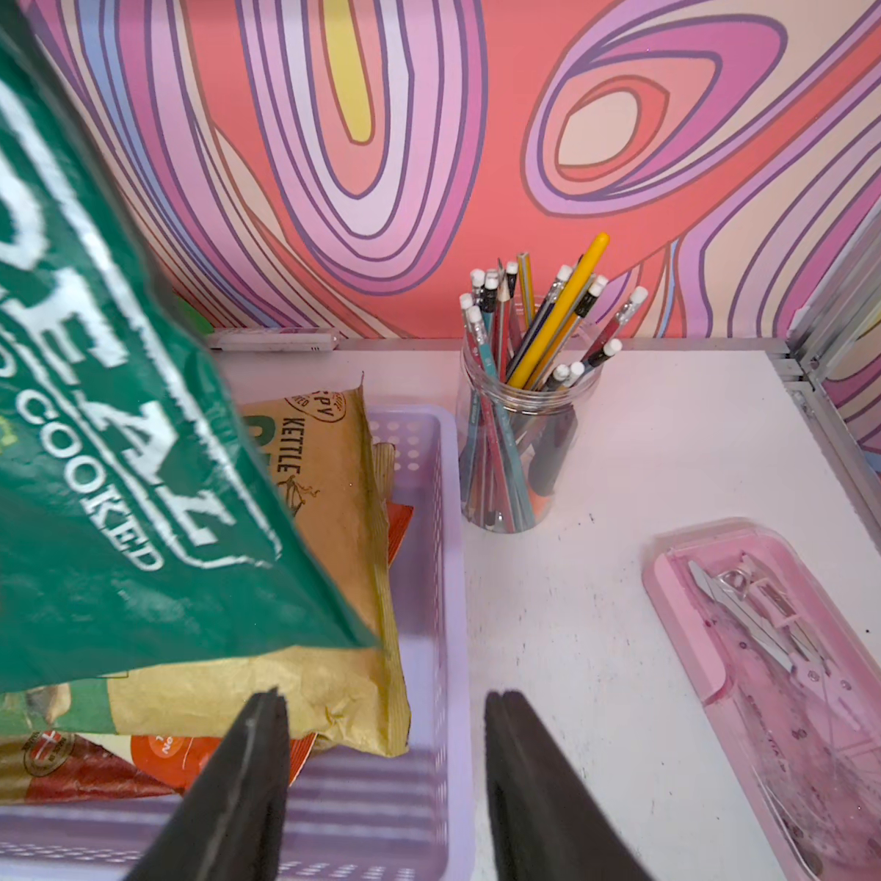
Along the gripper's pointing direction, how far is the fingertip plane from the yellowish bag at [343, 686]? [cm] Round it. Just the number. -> 9
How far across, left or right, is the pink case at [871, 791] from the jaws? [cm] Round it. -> right by 27
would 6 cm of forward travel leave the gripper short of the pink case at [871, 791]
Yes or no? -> yes
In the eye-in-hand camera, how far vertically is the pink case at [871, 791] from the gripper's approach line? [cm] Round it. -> down by 20
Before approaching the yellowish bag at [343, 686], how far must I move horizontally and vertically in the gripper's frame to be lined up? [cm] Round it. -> left by 3, down by 11
